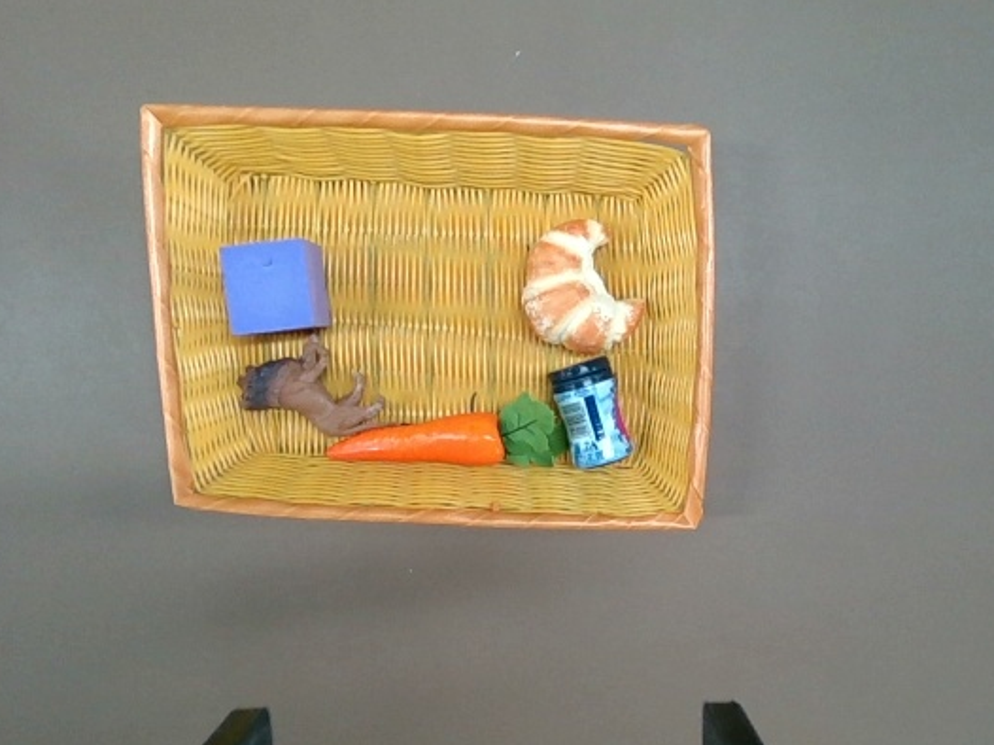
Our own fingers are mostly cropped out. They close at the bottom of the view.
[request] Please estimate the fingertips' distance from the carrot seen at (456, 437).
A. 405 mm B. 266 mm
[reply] A
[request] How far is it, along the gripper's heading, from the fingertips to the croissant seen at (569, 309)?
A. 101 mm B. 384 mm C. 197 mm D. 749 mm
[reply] B
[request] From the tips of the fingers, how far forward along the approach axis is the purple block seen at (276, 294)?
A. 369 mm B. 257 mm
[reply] A
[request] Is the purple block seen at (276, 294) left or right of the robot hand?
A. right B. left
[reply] B
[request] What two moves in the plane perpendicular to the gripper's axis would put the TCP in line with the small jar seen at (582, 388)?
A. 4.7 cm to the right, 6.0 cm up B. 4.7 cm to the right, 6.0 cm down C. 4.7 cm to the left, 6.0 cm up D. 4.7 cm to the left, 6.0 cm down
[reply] A
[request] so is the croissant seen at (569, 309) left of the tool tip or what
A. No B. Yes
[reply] A
